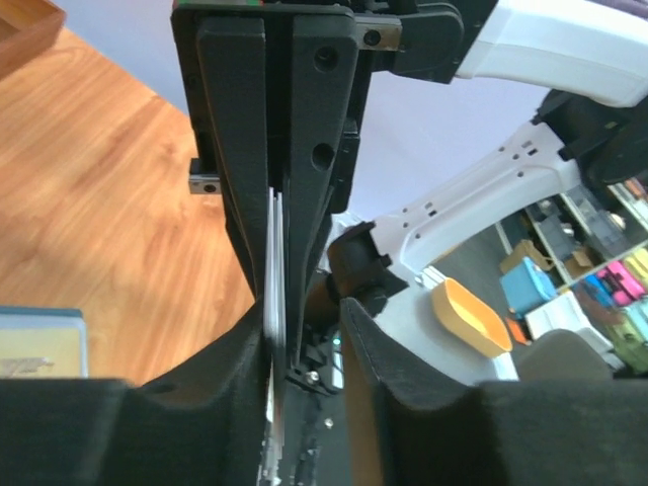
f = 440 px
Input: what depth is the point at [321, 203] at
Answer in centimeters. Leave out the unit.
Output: 16.0
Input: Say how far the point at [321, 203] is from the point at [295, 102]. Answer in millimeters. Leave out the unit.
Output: 36
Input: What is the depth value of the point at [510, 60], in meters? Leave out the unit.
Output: 0.277
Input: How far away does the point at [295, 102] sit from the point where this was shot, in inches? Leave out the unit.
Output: 5.7
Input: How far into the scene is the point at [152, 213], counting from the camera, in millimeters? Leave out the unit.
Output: 484
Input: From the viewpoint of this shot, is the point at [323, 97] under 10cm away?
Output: nope
